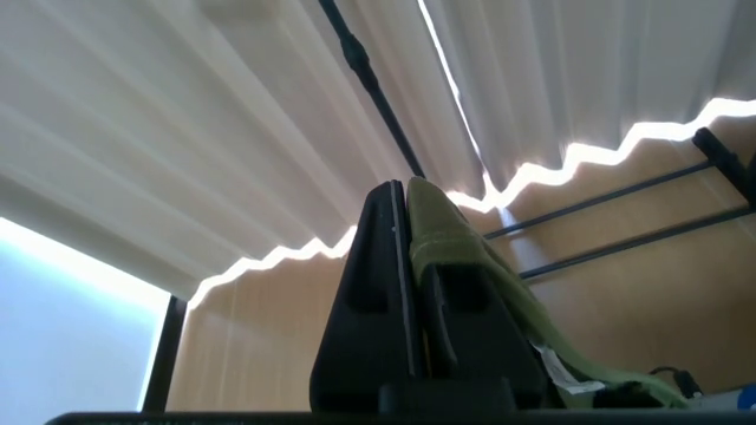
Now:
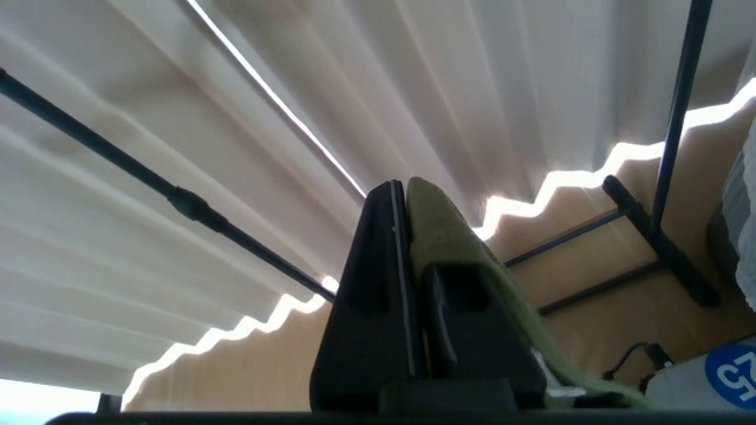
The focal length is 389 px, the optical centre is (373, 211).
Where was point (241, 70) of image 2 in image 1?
out of view
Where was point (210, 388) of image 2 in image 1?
[273, 301]
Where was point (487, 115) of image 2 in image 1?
[598, 41]
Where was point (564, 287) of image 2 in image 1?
[642, 228]
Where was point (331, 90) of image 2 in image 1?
out of view
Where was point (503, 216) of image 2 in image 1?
[582, 163]
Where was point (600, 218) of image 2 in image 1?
[685, 168]
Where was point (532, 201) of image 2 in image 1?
[616, 148]
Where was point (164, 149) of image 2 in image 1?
[304, 30]
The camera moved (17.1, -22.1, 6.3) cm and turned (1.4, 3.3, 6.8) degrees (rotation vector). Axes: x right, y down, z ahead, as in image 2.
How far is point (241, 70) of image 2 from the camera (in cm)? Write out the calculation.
Same point in image 1: out of view, so can't triangulate
Depth by eye ~ 68.0 cm
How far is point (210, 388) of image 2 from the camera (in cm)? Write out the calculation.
Same point in image 1: (273, 301)
Lens distortion: small
With the camera's turn undone = (273, 301) rotated by (-1.4, -3.3, -6.8) degrees = (260, 325)
Parallax in y = 325 - 388 = -63 px
Pixels from centre = 325 - 211 = 114 px
Depth = (focal length * move down - pixels from centre * move ahead) / parallax = (389 * (-22.1) - 114 * 6.3) / (-63) = (-8596.9 - 718.2) / (-63) = -9315.1 / (-63) = 147.9 cm
